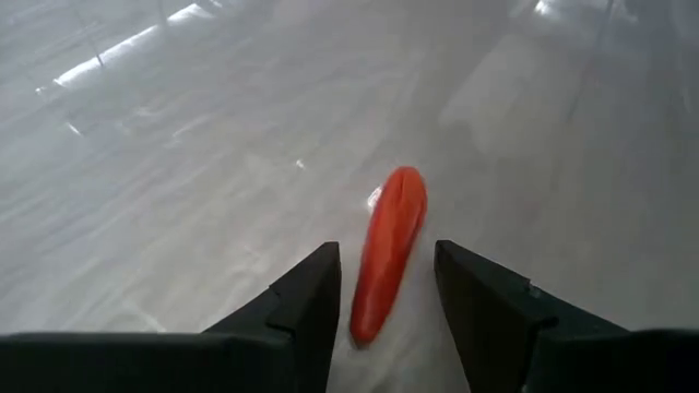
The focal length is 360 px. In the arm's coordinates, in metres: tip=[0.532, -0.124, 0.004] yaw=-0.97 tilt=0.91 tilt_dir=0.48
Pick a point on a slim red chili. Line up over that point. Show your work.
Slim red chili: pixel (389, 253)
Where the gripper would land: (385, 261)
Error right in the picture ≈ 0.000 m
Error up in the picture ≈ 0.001 m
Picture right, in the arm's axes = (cos(yaw), sin(yaw)) = (cos(-0.97), sin(-0.97)) = (0.565, -0.825)
Picture up, in the arm's axes = (-sin(yaw), cos(yaw)) = (0.825, 0.565)
Move = error right × picture right + error up × picture up = 0.000 × (0.565, -0.825) + 0.001 × (0.825, 0.565) = (0.001, 0.001) m
Goal = tip + move = (0.532, -0.124) + (0.001, 0.001) = (0.533, -0.123) m
Length of the move = √(0.001² + 0.001²) = 0.001 m
Already lined up (within 0.02 m)? 0.001 < 0.02, so yes
